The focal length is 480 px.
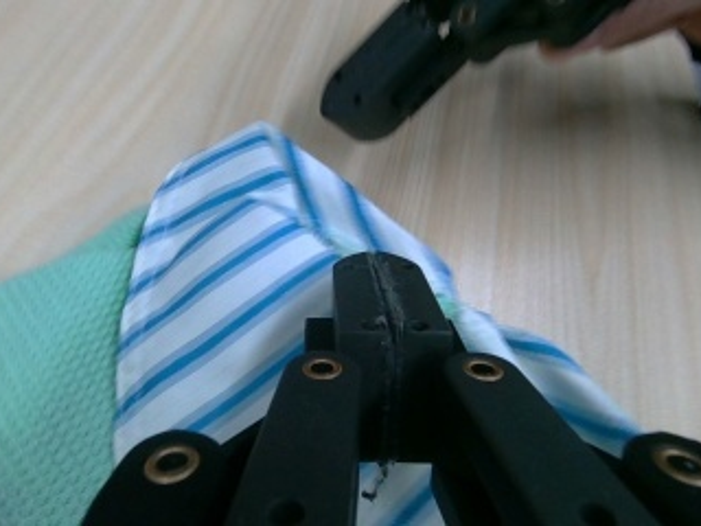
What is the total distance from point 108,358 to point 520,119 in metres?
0.197

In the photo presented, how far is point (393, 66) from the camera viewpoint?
13.3 cm

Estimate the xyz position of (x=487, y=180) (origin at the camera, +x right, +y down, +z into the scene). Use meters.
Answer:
(0.057, -0.034, 0.201)

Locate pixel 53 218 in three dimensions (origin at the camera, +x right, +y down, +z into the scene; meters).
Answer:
(-0.101, -0.015, 0.157)

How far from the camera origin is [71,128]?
0.176 m

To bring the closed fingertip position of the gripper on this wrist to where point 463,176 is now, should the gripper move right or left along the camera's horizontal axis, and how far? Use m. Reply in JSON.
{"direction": "right", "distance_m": 0.042}

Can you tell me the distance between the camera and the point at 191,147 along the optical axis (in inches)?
7.17

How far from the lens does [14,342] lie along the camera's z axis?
0.439ft

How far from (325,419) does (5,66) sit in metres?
0.210

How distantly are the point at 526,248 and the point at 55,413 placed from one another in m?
0.168

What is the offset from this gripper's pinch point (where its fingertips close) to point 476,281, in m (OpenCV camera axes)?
(0.041, -0.001, 0.062)

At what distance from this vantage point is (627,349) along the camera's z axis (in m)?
0.173

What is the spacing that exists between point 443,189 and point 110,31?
6.38 inches

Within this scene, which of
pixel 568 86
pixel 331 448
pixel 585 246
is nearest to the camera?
pixel 331 448

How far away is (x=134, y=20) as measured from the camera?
0.694ft

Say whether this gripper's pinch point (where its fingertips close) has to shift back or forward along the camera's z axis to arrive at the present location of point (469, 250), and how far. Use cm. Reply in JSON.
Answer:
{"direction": "forward", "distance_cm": 6.8}

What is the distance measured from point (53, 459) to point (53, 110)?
13.0 centimetres

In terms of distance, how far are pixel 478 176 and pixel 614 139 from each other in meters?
0.079

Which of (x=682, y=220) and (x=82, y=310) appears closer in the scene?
(x=82, y=310)

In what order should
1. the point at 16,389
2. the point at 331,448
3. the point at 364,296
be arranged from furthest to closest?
the point at 16,389 > the point at 364,296 > the point at 331,448

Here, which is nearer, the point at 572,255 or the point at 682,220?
the point at 572,255

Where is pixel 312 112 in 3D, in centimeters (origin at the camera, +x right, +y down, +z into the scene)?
(-1.7, -6.4, 20.3)

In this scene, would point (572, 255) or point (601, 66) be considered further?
point (601, 66)

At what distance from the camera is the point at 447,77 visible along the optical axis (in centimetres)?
14.0

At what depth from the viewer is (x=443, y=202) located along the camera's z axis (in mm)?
191

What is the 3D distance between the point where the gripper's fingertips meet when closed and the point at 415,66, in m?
0.066

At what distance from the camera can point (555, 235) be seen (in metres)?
0.193
